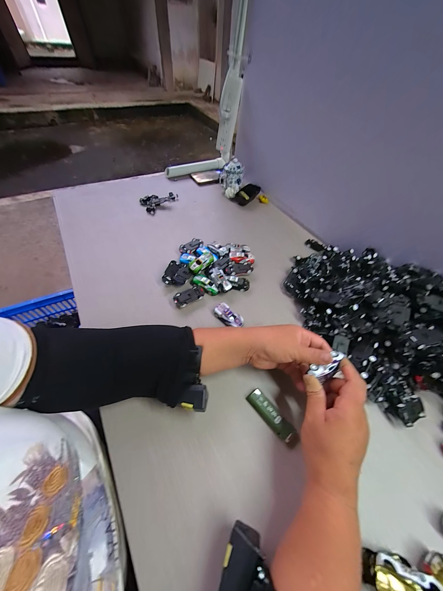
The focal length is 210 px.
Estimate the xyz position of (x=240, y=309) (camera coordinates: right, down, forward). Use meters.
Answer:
(0.042, 0.030, 0.447)

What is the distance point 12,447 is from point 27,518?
5.0 cm

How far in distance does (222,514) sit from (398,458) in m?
0.271

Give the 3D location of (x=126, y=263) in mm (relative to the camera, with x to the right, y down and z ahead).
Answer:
(-227, -77, 493)

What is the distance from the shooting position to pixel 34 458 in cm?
16.5

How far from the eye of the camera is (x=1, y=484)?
0.466 ft

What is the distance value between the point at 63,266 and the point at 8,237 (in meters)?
0.582

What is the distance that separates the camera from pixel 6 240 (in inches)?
60.03

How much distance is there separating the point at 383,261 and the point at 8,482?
636mm

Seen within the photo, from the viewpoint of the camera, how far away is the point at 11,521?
0.461 ft

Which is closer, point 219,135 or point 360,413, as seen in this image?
point 360,413

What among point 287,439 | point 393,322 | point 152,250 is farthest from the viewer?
point 152,250

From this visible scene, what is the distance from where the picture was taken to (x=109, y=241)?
520 mm

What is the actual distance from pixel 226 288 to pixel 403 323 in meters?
0.322

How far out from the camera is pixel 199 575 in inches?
8.75

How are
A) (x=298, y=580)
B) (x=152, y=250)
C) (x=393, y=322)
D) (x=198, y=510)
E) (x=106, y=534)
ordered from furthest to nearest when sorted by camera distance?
(x=152, y=250) → (x=393, y=322) → (x=198, y=510) → (x=106, y=534) → (x=298, y=580)

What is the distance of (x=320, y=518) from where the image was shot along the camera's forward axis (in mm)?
202

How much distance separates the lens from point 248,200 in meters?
0.663

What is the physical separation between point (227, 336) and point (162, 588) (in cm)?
27.7

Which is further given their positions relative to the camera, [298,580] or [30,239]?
[30,239]

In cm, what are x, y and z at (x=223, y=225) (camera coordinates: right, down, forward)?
(0.7, -20.2, 59.6)

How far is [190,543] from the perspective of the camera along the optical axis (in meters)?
0.239

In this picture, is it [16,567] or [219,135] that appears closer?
[16,567]
